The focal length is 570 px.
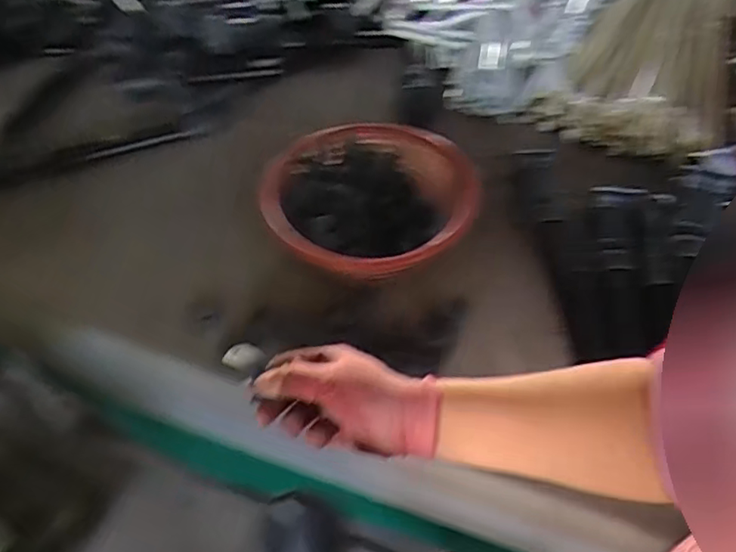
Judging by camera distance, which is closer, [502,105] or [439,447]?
[439,447]

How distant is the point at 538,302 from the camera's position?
783 mm

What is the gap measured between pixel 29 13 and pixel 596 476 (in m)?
1.432

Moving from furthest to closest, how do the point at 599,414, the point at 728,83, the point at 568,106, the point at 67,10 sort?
the point at 67,10 > the point at 728,83 > the point at 568,106 > the point at 599,414

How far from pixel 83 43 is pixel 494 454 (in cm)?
137.1

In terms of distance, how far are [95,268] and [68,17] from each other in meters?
0.681

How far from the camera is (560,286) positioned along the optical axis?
0.796 meters

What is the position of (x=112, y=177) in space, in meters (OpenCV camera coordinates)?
(-0.430, -0.166, 0.969)

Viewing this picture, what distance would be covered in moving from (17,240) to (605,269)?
0.994 meters

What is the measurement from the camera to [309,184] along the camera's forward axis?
2.823 ft

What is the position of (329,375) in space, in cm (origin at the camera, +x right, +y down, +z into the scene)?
(-2.9, 7.4, 42.9)

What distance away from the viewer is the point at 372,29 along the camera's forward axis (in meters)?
1.229

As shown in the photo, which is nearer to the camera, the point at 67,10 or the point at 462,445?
the point at 462,445

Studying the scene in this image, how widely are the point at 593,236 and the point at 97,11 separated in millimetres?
1140

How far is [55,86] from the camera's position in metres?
1.412

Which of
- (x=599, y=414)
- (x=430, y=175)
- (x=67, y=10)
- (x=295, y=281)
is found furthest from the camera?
(x=67, y=10)

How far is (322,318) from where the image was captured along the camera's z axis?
753mm

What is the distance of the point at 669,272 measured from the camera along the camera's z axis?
2.496ft

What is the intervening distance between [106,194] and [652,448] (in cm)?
89.8

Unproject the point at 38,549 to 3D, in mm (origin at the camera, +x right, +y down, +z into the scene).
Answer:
(-688, 571, 1200)

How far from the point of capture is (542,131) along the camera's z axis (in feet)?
3.580

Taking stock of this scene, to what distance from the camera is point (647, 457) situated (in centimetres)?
39.5

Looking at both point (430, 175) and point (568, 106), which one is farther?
point (568, 106)
